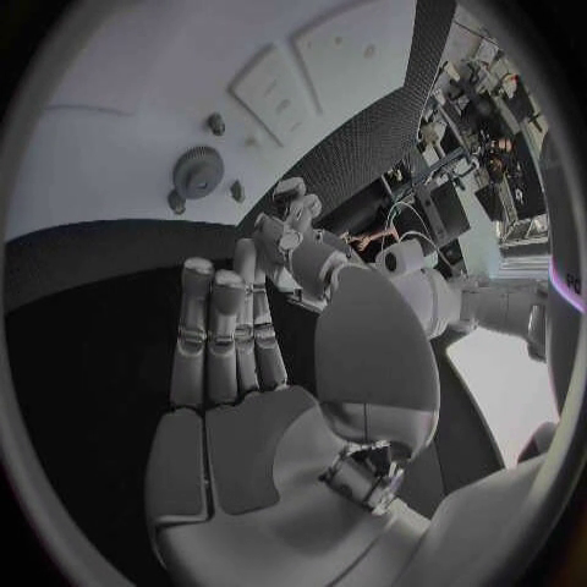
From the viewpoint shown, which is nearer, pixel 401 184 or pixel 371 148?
pixel 371 148

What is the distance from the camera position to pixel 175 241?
0.814ft

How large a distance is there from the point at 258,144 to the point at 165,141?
0.11 meters

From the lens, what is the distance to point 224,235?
347 mm

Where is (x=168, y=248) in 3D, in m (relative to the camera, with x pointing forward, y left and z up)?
(0.250, 0.219, 0.064)

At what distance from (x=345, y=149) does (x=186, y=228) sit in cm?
33.1

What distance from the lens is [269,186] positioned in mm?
278

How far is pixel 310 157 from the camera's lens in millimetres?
261

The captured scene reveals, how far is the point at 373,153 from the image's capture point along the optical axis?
33.9cm

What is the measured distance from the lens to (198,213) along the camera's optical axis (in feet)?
0.74

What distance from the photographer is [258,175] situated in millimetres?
234

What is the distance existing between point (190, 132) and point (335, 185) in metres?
0.41

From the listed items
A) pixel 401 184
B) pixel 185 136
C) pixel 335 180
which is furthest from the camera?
pixel 401 184

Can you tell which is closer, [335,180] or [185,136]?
[185,136]

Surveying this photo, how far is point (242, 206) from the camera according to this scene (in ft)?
0.93

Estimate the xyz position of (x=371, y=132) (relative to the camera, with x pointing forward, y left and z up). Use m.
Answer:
(0.254, -0.170, 0.264)

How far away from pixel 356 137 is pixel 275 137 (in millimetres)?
191

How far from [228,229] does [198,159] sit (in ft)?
0.65

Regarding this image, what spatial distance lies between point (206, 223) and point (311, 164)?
0.22m

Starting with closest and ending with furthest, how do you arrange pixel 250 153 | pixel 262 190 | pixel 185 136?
1. pixel 185 136
2. pixel 250 153
3. pixel 262 190

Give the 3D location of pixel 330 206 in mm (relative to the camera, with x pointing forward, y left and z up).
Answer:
(569, -156, 257)

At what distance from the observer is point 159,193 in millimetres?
147
